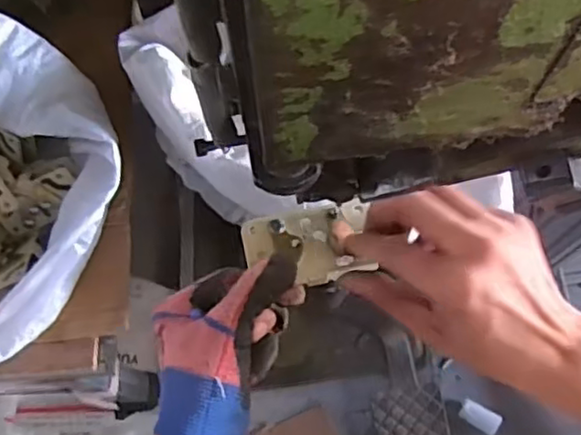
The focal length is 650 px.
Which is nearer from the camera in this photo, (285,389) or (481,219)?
(481,219)

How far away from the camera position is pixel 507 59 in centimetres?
17.2

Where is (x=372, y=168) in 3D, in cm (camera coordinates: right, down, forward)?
(4.0, -2.4, 31.9)

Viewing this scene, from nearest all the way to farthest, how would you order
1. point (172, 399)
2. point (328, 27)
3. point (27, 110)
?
1. point (328, 27)
2. point (172, 399)
3. point (27, 110)

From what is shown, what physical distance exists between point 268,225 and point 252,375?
0.09m

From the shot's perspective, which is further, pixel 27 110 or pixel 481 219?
pixel 27 110

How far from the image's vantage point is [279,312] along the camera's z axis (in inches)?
15.79

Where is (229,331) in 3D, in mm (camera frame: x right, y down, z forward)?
(-33, 62, 350)

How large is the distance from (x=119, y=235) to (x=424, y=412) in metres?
0.84

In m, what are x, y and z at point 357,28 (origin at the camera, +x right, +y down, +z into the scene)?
(0.015, -0.042, 0.148)

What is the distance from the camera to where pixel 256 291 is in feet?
1.18

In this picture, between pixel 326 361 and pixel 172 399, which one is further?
pixel 326 361

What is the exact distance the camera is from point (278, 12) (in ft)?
0.45

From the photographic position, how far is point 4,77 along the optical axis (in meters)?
0.53

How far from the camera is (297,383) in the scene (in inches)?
53.67

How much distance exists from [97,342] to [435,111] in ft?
1.48

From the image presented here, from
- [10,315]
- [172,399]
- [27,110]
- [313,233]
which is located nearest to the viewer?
[172,399]

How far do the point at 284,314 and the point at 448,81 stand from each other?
0.25 meters

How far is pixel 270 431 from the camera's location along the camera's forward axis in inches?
53.16

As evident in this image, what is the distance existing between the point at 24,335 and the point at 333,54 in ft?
1.38

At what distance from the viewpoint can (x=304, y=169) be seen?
0.794 feet

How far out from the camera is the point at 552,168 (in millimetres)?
251

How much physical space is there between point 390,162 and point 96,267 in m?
0.34
